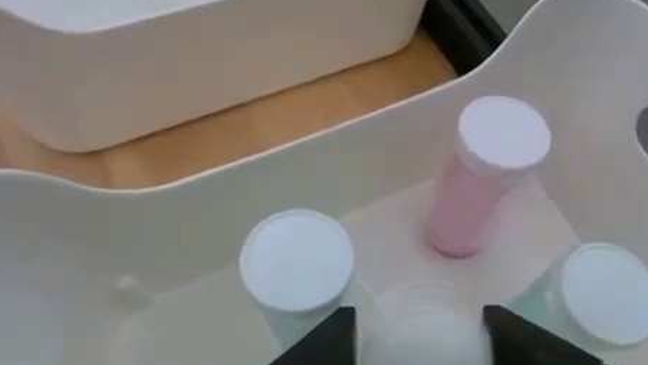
<question>How far laterally do the gripper fingers have to travel to be aligned with the white-capped bottle seen at (424,358)?</question>
<answer>It's 0.2 cm to the left.</answer>
